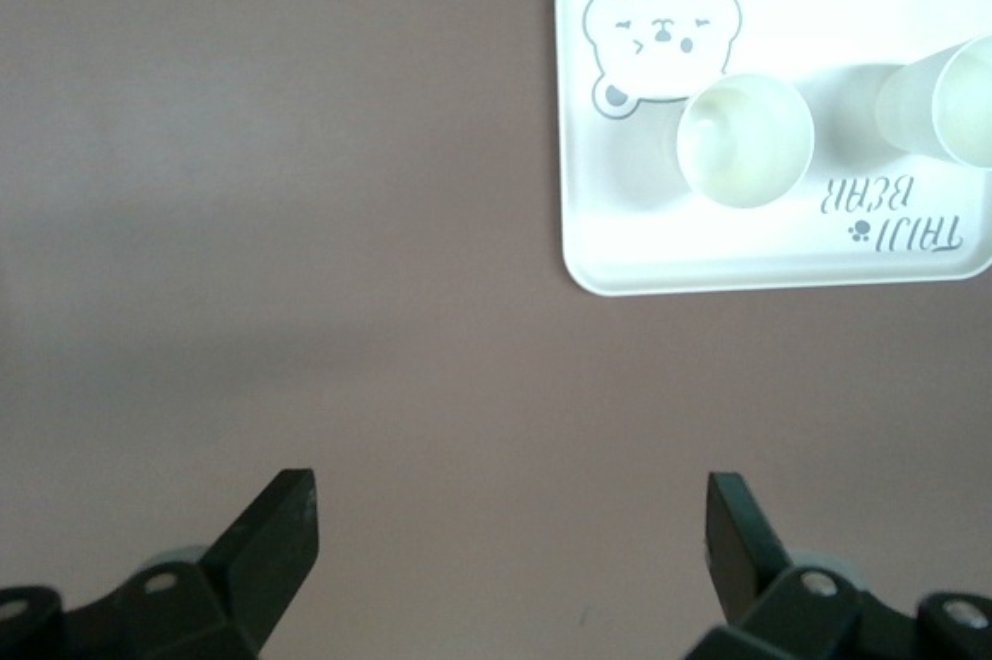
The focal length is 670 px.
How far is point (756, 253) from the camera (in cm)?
45.6
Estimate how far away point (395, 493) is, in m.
0.479
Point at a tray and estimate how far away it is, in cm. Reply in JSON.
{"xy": [823, 17], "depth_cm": 43.1}
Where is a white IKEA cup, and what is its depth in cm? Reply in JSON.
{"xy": [746, 125], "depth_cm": 44.1}
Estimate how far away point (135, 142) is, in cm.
42.6
